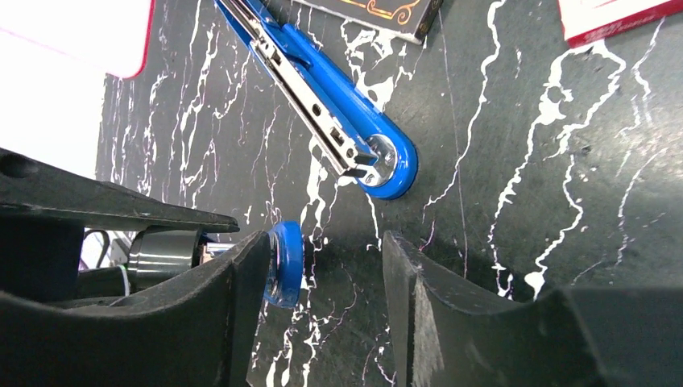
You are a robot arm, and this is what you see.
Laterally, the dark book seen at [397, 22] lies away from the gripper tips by 3.8 cm right.
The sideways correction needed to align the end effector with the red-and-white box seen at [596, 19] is 9.8 cm right.
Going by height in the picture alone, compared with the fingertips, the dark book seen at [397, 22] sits higher.
